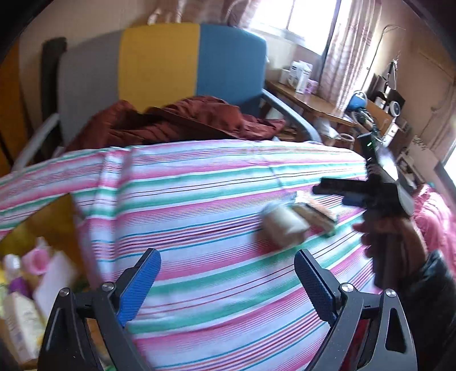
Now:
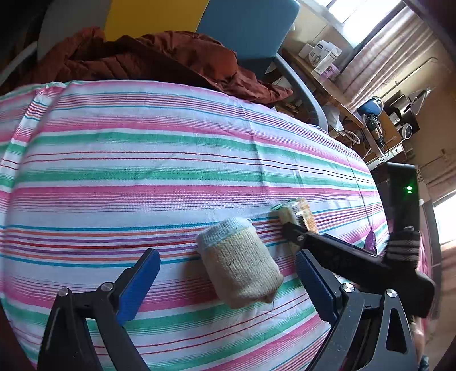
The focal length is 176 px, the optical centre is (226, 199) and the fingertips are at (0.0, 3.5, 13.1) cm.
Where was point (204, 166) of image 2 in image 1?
[247, 185]
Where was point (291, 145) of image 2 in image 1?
[295, 161]
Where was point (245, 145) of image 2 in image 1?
[265, 169]
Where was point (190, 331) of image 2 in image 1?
[267, 270]
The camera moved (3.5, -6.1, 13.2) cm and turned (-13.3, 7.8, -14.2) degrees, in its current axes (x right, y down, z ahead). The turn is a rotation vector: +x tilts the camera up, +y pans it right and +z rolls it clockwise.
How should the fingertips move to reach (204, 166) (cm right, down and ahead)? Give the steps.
In image 1: (247, 185)
Lens distortion: small
With the camera's turn undone = (247, 185) rotated by (13.3, -7.8, 14.2) degrees = (232, 146)
Parallax in x = 232 - 204 = 28 px
Pixels from centre = 232 - 226 = 6 px
Depth = (focal length * move right - pixels from centre * move ahead) / parallax = (176 * 3.5 - 6 * 13.2) / 28 = (616 - 79.2) / 28 = 536.8 / 28 = 19.2 cm
Right of the camera = (x - centre x) * depth / focal length = (204 - 226) * 19.2 / 176 = -2.4 cm
Down from the camera = (y - centre y) * depth / focal length = (166 - 199) * 19.2 / 176 = -3.6 cm
Offset = (right, down, depth) - fingertips = (-2.4, -3.6, 19.2) - (0.0, 3.5, 13.1) = (-2.4, -7.1, 6.1) cm
Would the fingertips close on that exact spot? no
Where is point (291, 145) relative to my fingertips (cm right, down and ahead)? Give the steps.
In image 1: (295, 161)
Lens distortion: too large to triangulate
Depth: about 27.7 cm
Right of the camera: about 11.1 cm
Down from the camera: about -9.3 cm
Offset = (right, down, depth) - fingertips = (11.1, -9.3, 27.7) - (0.0, 3.5, 13.1) = (11.1, -12.8, 14.6) cm
Would the fingertips close on that exact spot? no
